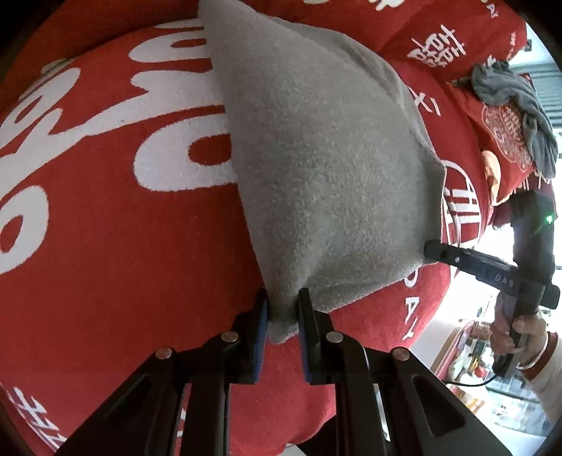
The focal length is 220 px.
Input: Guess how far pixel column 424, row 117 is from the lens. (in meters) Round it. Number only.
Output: 0.30
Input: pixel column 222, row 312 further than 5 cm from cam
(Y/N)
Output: Y
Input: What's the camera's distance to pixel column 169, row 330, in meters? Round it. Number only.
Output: 0.11
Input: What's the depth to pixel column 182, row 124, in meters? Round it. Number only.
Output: 0.13
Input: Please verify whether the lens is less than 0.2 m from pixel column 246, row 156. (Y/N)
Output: Y
